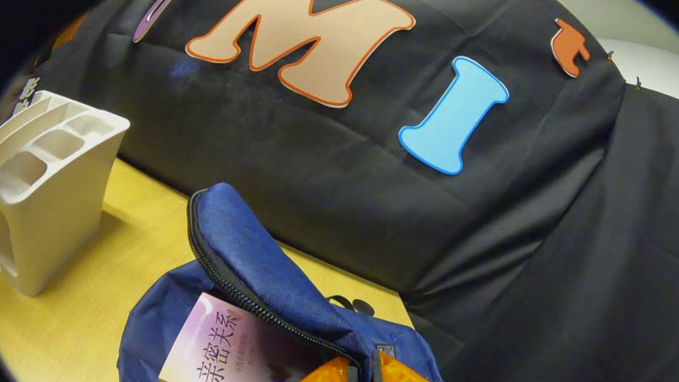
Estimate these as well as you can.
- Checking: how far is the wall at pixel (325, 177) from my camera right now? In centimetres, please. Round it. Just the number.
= 54
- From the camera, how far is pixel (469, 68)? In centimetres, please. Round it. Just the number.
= 49
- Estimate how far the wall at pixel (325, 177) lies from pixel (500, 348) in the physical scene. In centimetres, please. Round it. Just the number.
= 74
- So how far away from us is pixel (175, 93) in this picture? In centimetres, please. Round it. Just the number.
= 45
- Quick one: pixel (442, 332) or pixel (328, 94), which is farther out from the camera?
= pixel (442, 332)
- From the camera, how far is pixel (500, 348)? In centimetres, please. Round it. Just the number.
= 56
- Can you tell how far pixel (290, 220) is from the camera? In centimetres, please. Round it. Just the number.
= 57
